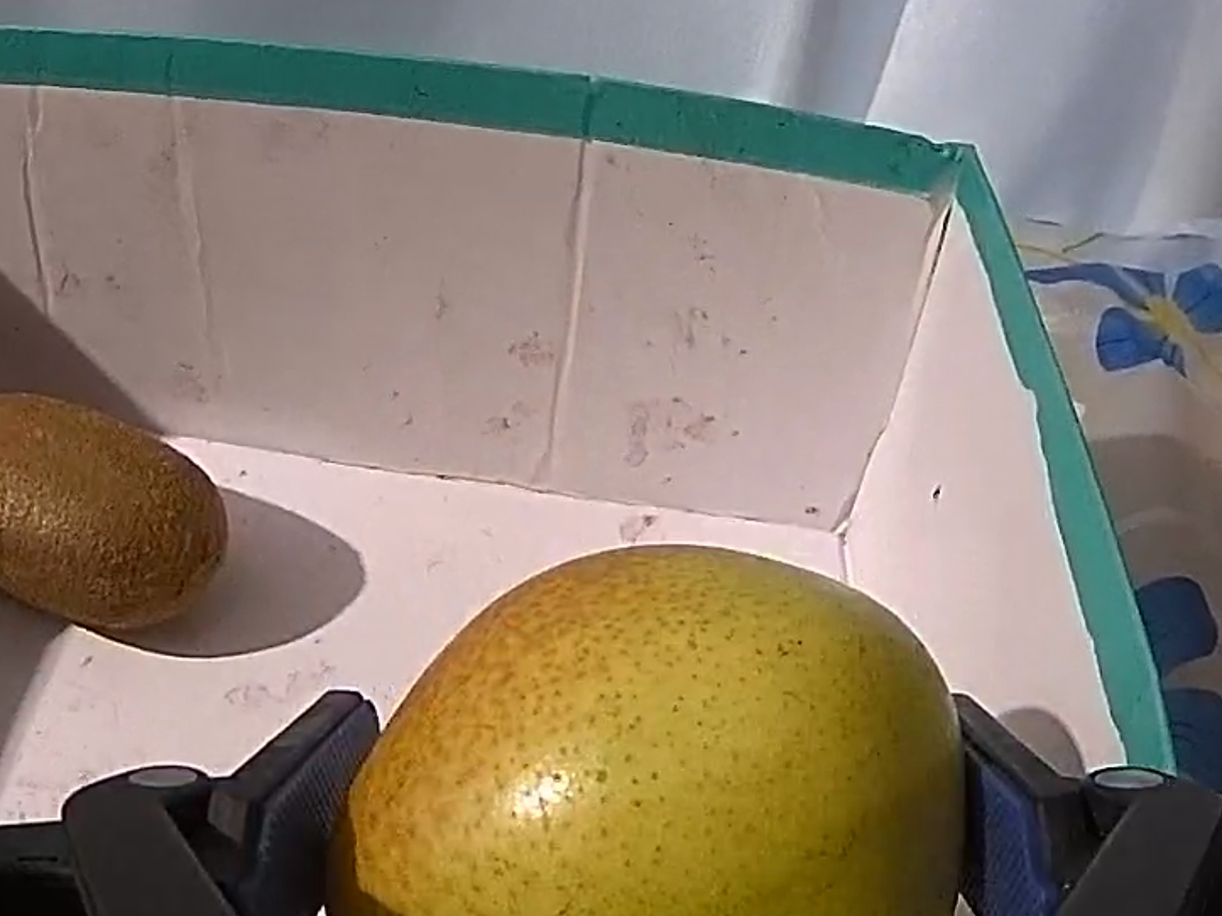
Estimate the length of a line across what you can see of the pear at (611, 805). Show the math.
Real size ≈ 5.5 cm
Opposite edges: (346, 802), (962, 810)
Apparent size = sqrt((962 - 346)^2 + (810 - 802)^2) = 616 px
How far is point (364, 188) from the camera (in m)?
0.259
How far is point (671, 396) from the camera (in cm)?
28.7
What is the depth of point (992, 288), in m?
0.216
